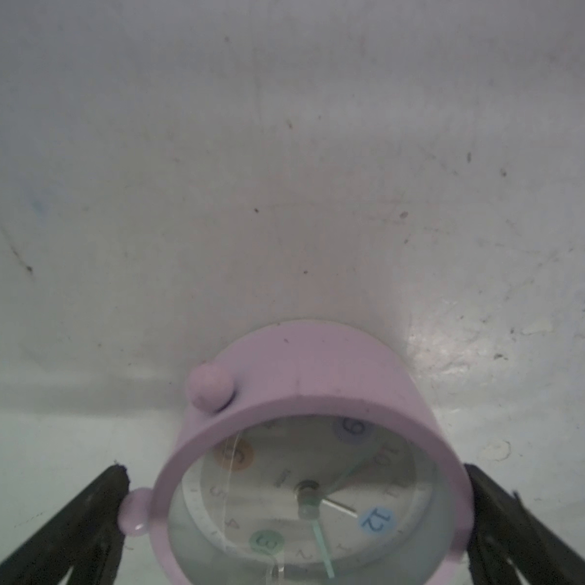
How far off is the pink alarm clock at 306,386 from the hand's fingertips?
about 40 mm
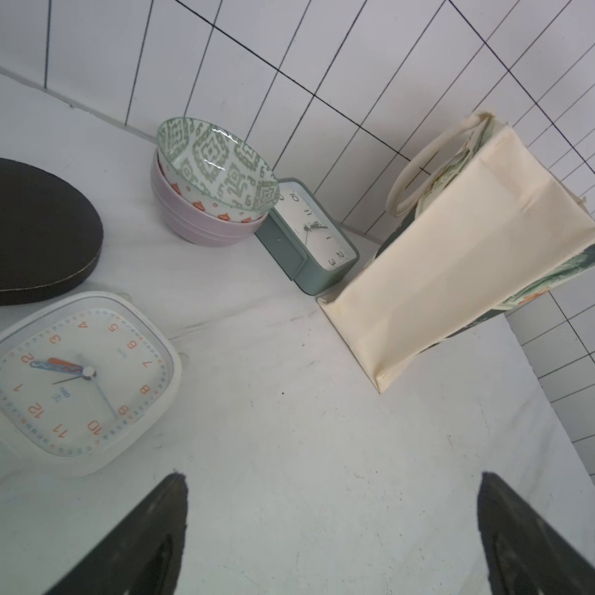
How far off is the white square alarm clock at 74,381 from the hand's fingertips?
about 181 mm
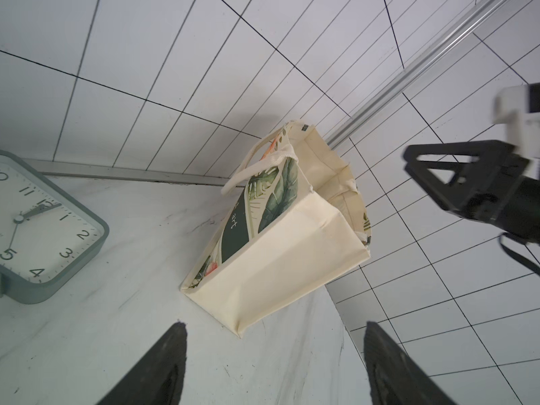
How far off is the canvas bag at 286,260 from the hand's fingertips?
about 222 mm
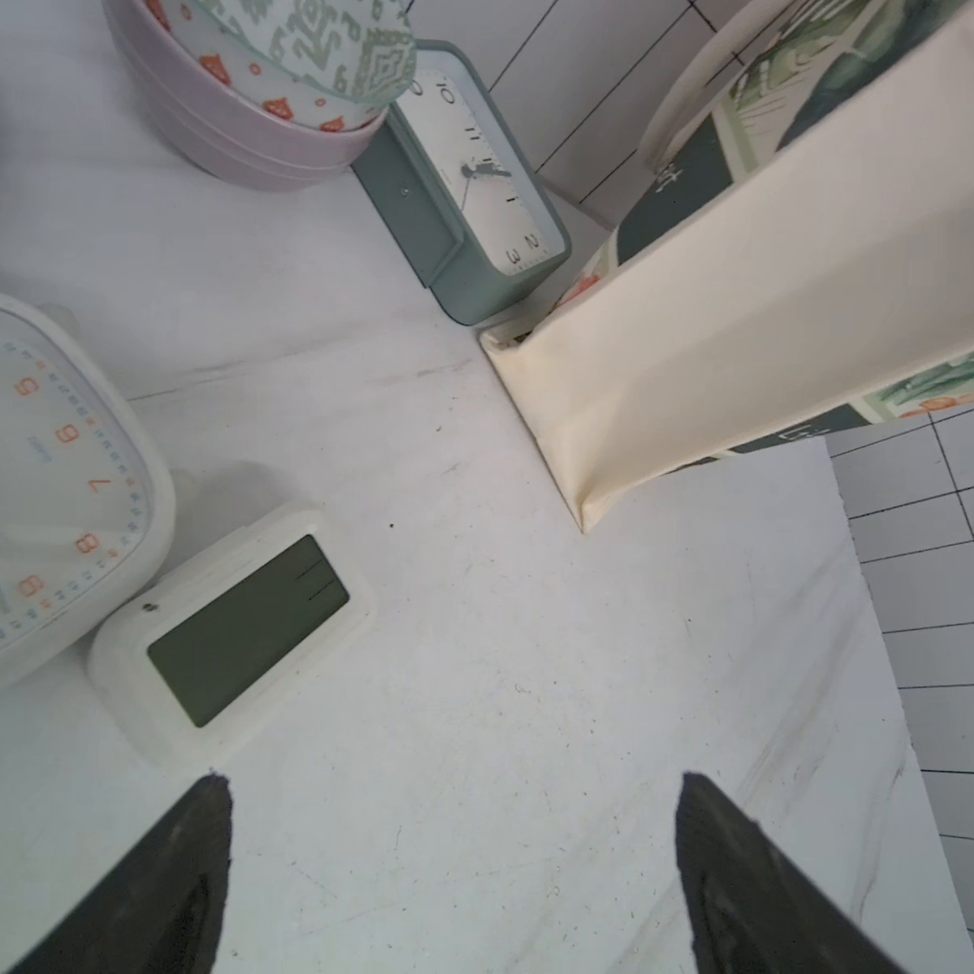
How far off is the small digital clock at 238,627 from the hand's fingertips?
about 108 mm
